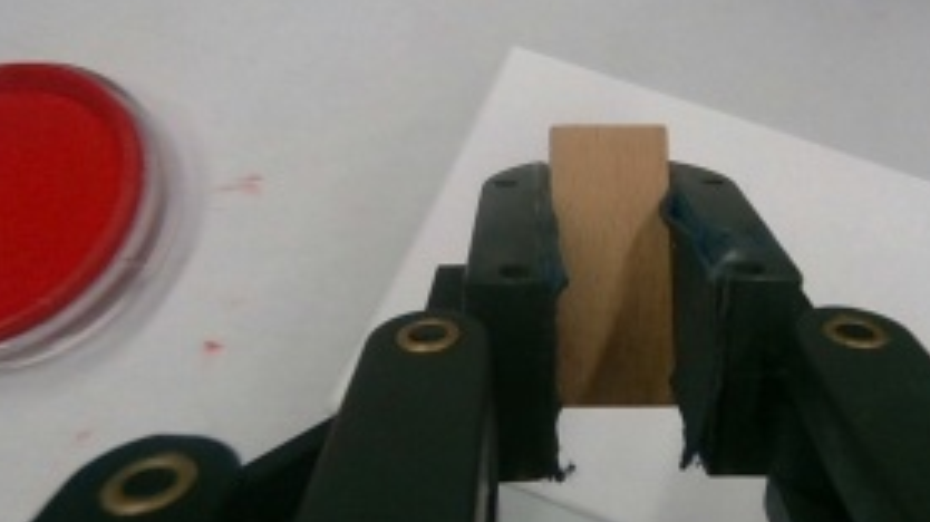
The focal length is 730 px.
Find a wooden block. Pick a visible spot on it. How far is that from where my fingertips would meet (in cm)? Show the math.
Where the fingertips would meet: pixel (597, 243), depth ≈ 10.8 cm
Wooden block: pixel (617, 266), depth ≈ 10.0 cm
Forward = object depth − fingertip depth = 10.0 − 10.8 = -0.8 cm
Right of the fingertips ≈ 0.2 cm
Down from the fingertips ≈ 0.3 cm
Total distance = √(forward² + right² + down²) = √((-0.8)² + 0.2² + 0.3²) = 0.9 cm
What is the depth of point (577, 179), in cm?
10.1
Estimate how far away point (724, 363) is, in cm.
8.4
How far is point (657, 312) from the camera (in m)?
0.100
